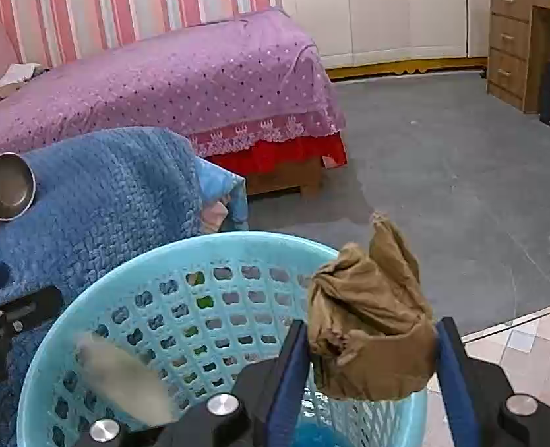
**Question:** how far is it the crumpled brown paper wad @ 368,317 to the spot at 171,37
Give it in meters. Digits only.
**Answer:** 2.219

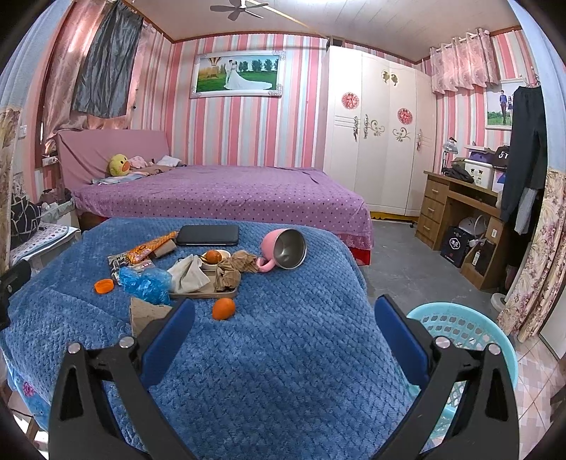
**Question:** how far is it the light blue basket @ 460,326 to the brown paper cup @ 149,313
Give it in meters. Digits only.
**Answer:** 0.515

